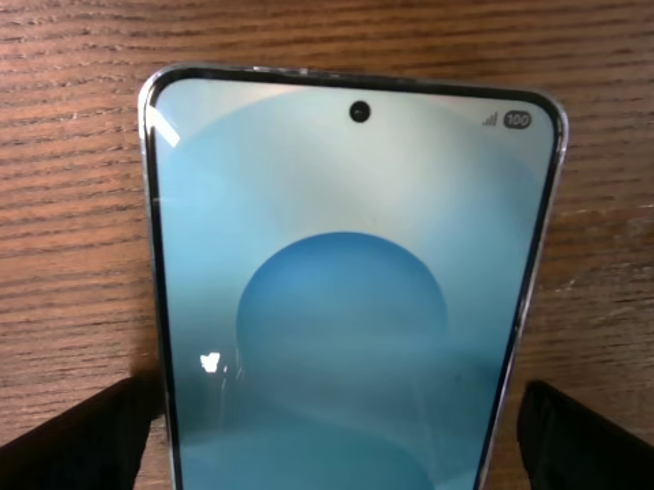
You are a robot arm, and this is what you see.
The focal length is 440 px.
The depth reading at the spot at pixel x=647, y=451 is 6.5 cm.
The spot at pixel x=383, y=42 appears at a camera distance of 7.5 cm.
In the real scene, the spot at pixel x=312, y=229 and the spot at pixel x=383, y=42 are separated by 3.4 cm, point to point.
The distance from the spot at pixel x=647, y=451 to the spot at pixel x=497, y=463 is 5.0 cm.
